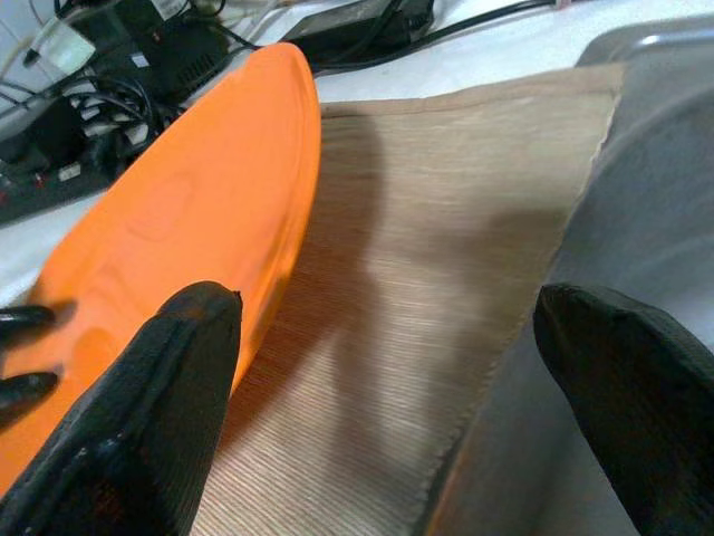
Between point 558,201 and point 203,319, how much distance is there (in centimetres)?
14.0

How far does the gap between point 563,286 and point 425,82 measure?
0.251 metres

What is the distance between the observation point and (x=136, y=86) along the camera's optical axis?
0.413 metres

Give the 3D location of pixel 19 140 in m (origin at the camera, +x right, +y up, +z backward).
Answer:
(-0.282, 0.102, -0.377)

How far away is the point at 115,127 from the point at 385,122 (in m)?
0.305

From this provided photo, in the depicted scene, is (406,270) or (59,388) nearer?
(406,270)

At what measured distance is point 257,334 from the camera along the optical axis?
5.55 inches

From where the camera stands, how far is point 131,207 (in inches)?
10.25

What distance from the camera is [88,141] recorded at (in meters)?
0.426

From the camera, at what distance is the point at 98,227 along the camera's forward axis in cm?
26.3

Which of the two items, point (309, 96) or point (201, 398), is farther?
point (309, 96)

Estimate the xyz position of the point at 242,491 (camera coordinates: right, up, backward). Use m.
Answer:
(-0.033, -0.066, -0.130)

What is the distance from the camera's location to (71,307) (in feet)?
0.809

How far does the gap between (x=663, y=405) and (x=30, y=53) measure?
2.113ft

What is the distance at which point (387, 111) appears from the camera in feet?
0.903

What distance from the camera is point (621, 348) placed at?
73mm

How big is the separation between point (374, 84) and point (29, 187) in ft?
1.064

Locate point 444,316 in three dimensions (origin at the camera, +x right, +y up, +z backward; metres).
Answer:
(0.029, -0.017, -0.145)

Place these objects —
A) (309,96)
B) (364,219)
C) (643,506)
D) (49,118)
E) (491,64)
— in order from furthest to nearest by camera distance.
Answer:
(49,118), (491,64), (364,219), (309,96), (643,506)

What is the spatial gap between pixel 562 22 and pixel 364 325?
0.821ft

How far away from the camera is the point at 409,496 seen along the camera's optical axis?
0.375 ft

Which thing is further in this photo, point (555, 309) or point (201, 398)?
point (555, 309)

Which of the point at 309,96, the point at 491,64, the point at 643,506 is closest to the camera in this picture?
the point at 643,506
